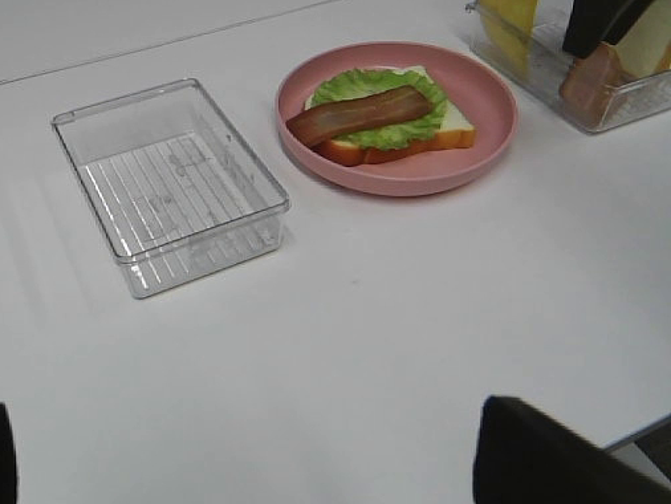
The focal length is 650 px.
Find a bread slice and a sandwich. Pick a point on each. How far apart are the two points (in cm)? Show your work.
Bread slice: pixel (456, 133), depth ≈ 56.2 cm
Sandwich: pixel (369, 116), depth ≈ 56.2 cm
Offset across the image ≈ 7.6 cm
Depth offset = 56.2 - 56.2 = 0.0 cm
Total distance = √(offset across the image² + depth offset²) = √(7.6² + 0.0²) = 7.6 cm
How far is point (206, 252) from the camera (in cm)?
47.6
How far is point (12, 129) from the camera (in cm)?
62.6
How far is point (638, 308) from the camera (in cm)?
45.5
